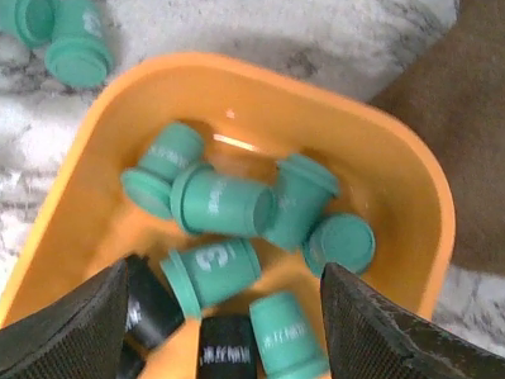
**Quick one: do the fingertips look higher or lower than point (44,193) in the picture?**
lower

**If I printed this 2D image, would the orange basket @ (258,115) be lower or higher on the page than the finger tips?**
higher

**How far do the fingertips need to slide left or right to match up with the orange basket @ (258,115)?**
right by 0.7 inches

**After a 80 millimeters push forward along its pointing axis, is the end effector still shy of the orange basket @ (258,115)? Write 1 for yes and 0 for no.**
1

